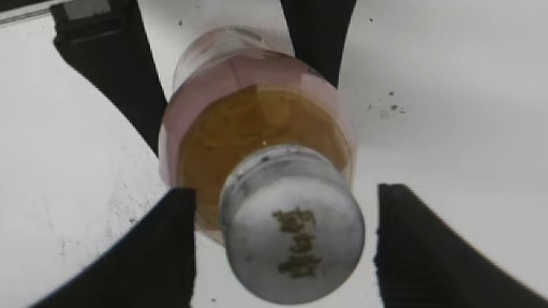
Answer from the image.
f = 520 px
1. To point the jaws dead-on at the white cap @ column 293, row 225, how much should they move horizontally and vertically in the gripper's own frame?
Translate 0mm to the right and 8mm up.
